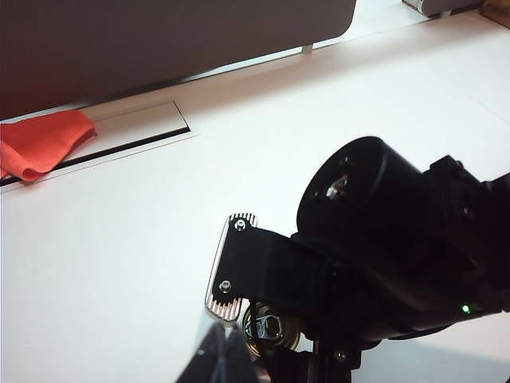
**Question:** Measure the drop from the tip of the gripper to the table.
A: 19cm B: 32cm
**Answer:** B

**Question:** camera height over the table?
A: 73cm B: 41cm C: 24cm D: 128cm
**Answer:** B

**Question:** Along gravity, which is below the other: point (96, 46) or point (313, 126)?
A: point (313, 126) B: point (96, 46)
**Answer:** A

